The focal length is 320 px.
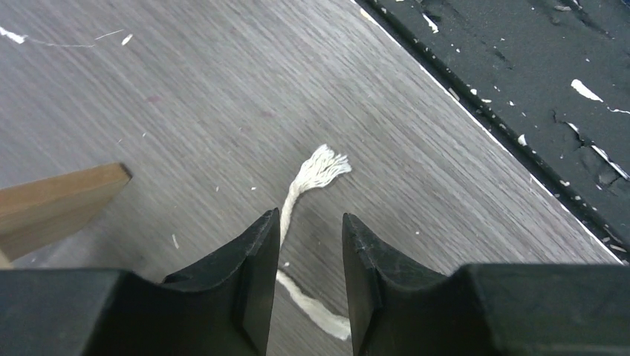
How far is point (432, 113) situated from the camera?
0.151m

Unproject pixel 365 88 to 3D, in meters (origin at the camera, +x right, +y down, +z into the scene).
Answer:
(0.024, -0.044, 0.156)

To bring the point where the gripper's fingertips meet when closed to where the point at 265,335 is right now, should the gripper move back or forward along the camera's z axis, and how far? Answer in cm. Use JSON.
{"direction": "back", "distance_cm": 4.1}

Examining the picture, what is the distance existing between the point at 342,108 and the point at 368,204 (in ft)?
0.169

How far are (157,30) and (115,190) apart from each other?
10.3 cm

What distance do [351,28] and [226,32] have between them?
65 mm

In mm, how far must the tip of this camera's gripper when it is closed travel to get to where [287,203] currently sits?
33

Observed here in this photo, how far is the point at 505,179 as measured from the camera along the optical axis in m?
0.149

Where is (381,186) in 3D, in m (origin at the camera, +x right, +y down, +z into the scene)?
(0.034, 0.003, 0.165)

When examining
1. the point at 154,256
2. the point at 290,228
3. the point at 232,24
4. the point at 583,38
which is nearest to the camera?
the point at 583,38

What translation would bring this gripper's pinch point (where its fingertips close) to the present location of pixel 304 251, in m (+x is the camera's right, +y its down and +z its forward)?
(-0.004, 0.023, 0.037)

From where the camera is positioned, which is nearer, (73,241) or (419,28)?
(419,28)

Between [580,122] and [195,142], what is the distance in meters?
0.190

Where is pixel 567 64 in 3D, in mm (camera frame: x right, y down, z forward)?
(105, -48, 132)

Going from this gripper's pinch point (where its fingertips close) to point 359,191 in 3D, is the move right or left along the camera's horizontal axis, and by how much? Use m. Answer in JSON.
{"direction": "right", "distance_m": 0.026}

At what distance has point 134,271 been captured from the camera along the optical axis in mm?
224

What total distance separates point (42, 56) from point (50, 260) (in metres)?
0.150

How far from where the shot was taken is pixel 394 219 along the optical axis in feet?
0.551

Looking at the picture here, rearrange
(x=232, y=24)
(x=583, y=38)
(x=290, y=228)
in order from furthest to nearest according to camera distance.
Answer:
(x=290, y=228) > (x=232, y=24) > (x=583, y=38)

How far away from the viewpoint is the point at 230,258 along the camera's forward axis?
0.086 meters

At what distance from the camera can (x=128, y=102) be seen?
0.191 meters

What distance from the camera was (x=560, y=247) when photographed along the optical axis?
15.1 cm

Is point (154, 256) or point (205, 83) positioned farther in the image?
point (154, 256)

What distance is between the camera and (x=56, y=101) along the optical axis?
0.204 meters

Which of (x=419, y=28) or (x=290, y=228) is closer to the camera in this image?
(x=419, y=28)

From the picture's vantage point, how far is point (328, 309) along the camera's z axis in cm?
19.2

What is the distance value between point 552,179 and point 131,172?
0.764ft
